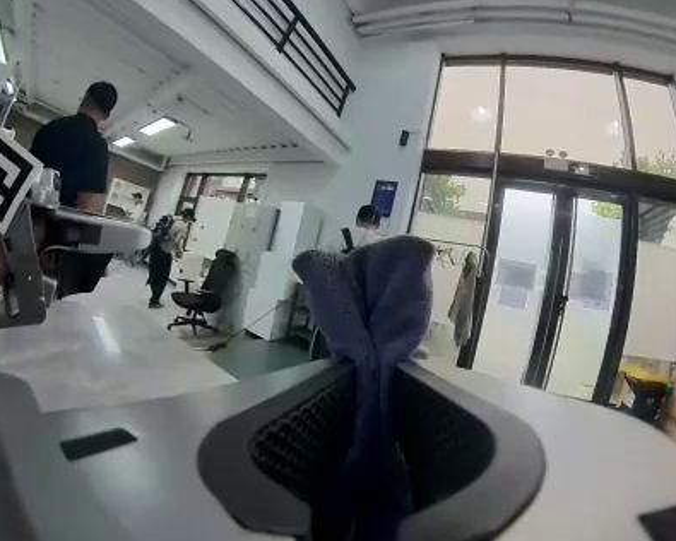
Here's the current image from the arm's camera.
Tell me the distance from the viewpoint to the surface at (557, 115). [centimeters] Roughly 207.1 cm.
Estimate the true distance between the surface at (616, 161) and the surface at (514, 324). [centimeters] Roughly 219.6 cm.
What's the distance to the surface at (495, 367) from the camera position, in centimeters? Roughly 238.5 cm.
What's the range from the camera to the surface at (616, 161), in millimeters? Roughly 1708 mm.
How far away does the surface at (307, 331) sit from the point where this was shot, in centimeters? Roughly 304.3 cm.
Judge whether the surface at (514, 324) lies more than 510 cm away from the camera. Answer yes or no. No.
